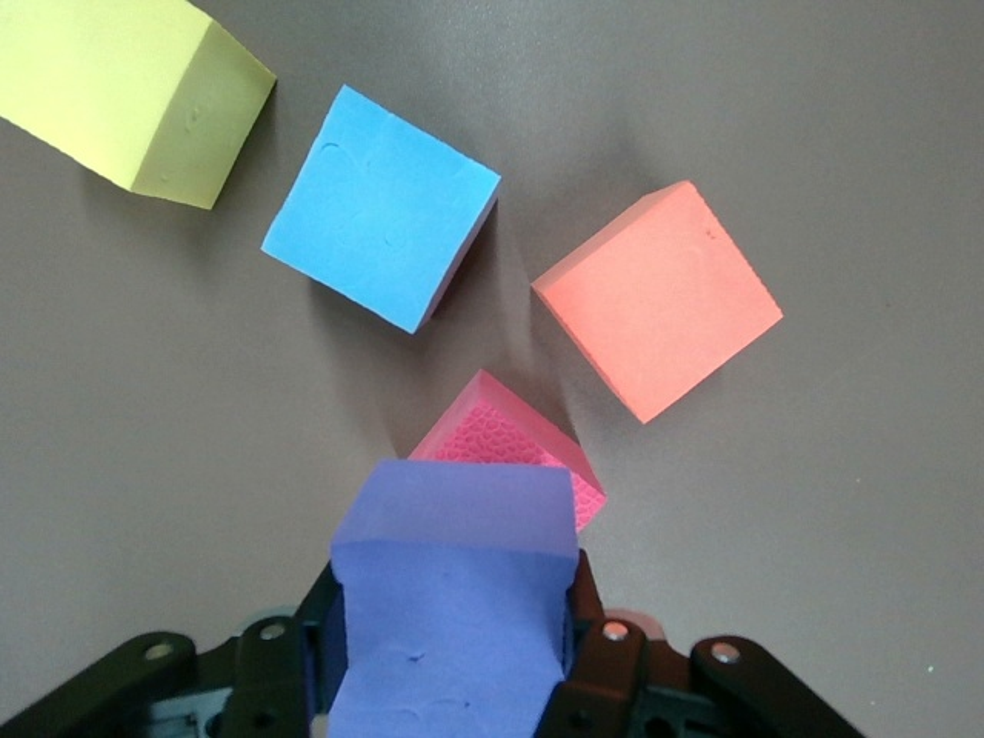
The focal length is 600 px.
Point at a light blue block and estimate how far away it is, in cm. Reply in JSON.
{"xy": [382, 205], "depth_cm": 19.8}
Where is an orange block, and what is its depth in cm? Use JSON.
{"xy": [658, 297], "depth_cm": 20.4}
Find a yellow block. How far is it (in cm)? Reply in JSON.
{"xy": [131, 93], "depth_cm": 18.9}
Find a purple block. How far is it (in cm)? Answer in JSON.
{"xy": [454, 592], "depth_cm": 13.4}
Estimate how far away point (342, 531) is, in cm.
13.7
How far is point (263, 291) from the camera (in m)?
0.261
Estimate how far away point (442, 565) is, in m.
0.133
